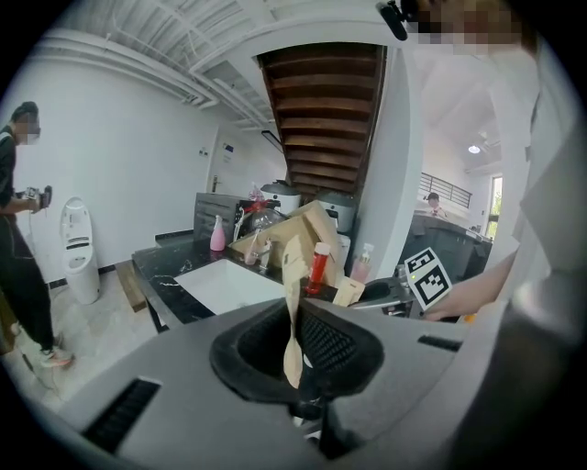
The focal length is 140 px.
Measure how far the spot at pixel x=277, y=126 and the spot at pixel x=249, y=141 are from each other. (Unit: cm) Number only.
171

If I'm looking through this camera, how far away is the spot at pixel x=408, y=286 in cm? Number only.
20

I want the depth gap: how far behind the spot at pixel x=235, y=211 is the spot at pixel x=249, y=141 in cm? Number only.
208

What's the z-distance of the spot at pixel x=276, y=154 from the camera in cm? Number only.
377

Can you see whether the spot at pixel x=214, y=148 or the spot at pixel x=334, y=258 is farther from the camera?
spot at pixel x=214, y=148

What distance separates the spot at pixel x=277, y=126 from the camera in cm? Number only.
171

